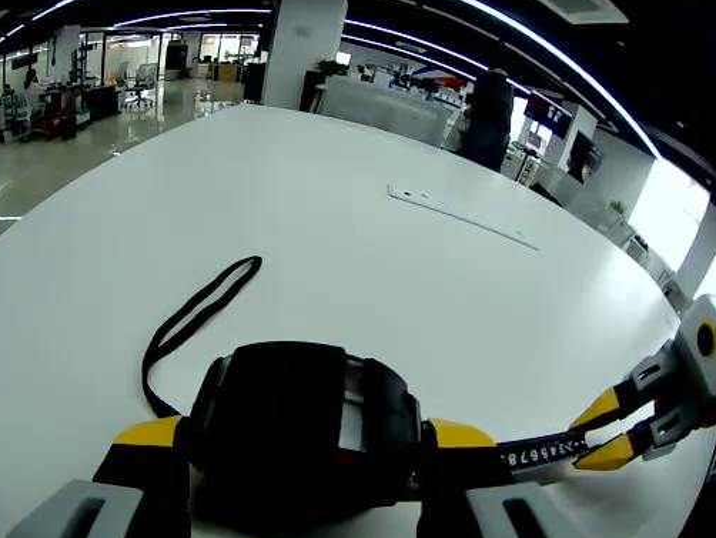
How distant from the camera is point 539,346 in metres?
0.260

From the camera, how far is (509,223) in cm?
53.1

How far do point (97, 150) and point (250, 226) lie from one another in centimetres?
335.1

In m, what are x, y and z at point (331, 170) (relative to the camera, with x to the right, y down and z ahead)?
(-0.039, -0.157, 0.458)

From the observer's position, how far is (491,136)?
228.0 centimetres

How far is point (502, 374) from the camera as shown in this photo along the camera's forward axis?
21.5 centimetres

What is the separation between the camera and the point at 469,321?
256 millimetres

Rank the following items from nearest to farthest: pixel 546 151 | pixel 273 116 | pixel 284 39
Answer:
pixel 273 116 → pixel 546 151 → pixel 284 39

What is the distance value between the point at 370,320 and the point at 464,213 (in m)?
0.334

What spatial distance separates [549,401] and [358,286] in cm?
20.2

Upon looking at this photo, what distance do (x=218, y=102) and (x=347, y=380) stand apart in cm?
520.4

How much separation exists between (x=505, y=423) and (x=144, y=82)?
651.0 centimetres

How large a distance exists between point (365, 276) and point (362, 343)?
7.6 cm

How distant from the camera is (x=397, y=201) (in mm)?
425

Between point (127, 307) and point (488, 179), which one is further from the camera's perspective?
point (488, 179)

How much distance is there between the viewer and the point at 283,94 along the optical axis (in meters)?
4.319

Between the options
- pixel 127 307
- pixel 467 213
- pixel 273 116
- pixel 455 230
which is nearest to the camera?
pixel 127 307

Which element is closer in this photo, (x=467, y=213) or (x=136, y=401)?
(x=136, y=401)

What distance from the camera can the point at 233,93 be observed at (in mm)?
4263

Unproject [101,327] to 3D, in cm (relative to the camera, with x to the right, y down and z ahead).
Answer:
(-16.6, 3.7, 14.0)

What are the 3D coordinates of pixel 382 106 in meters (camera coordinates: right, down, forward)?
(0.103, -0.573, 0.950)

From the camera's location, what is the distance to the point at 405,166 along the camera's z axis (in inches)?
23.95

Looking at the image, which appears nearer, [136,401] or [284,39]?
[136,401]
